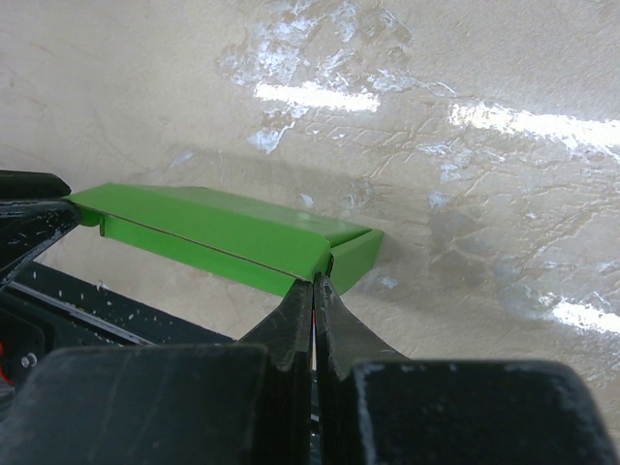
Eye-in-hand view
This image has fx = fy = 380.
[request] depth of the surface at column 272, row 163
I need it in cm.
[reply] 24.3 cm
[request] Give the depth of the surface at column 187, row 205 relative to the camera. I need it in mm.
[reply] 173 mm
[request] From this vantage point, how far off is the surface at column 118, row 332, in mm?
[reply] 327 mm
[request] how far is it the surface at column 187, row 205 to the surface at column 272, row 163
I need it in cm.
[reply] 8.3 cm
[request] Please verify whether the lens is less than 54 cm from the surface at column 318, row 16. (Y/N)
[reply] Y
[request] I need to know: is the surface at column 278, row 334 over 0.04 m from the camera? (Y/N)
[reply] Y
